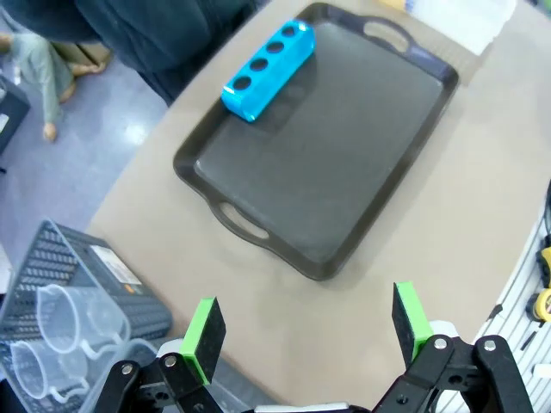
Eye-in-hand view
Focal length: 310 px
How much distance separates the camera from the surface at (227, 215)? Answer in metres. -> 0.438 metres
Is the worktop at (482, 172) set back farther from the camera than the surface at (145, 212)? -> no
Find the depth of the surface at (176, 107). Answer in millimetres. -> 495 millimetres
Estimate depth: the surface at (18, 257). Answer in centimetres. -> 160.0 centimetres
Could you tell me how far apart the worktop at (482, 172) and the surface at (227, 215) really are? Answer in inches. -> 15.1 inches
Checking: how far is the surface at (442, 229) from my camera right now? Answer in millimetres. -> 390 millimetres
